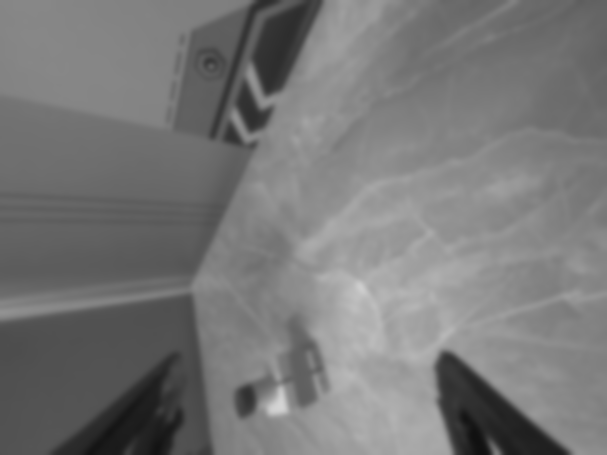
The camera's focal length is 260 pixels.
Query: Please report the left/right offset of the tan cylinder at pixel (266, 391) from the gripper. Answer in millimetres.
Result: 52 mm to the left.
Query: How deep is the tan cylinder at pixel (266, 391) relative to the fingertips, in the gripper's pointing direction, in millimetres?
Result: About 130 mm.
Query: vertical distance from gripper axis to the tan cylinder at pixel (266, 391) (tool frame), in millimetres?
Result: 227 mm down.
